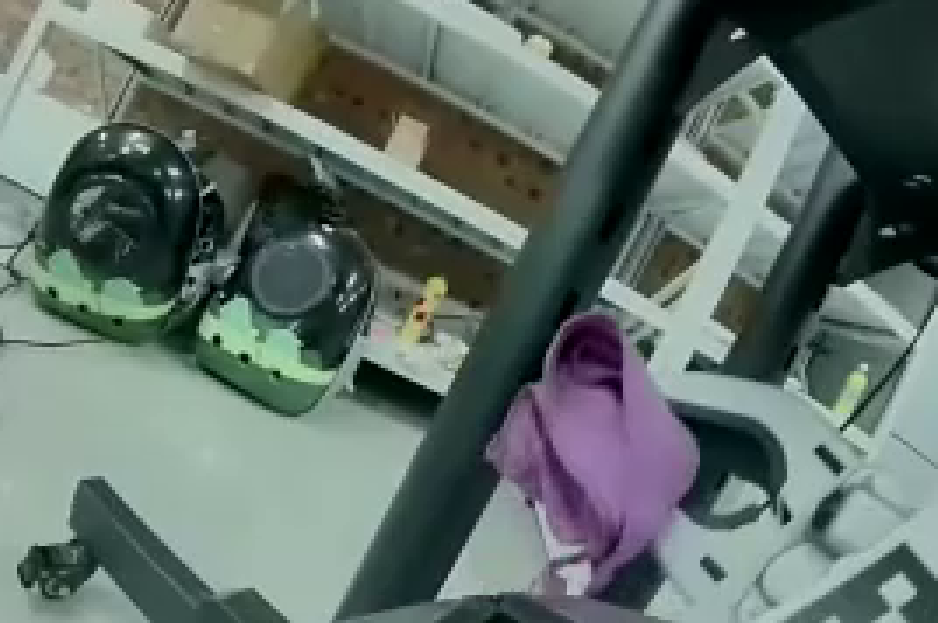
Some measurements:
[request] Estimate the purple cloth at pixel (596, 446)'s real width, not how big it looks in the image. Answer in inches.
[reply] 2.8 inches
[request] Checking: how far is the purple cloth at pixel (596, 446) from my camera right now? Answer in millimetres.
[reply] 213 millimetres
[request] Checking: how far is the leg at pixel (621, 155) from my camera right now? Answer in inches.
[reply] 10.1 inches
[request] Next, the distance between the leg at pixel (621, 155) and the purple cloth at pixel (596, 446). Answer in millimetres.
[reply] 147 millimetres
